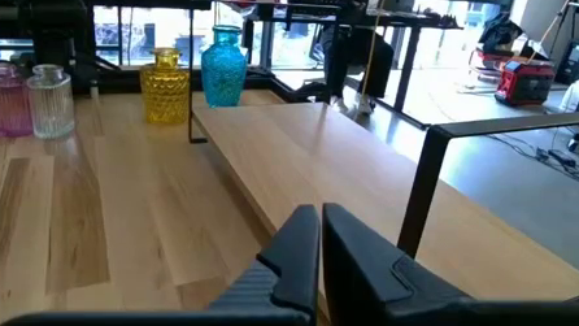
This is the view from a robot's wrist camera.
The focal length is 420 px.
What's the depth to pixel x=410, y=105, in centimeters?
366.8

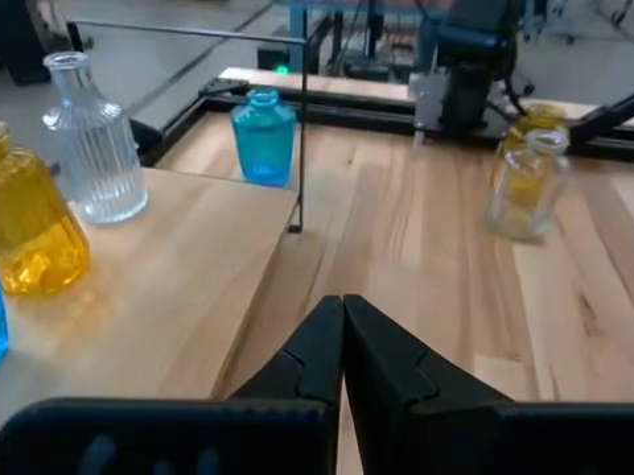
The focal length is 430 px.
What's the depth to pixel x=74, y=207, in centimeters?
36.0

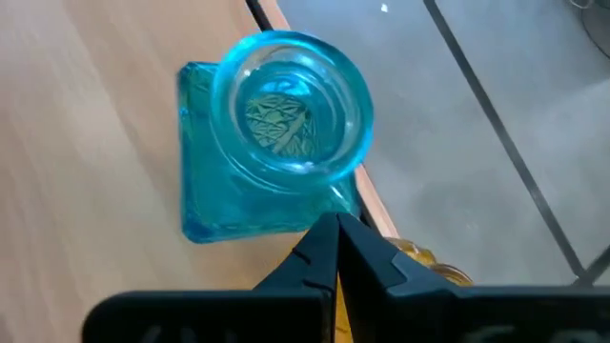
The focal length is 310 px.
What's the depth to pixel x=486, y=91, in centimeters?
153.5

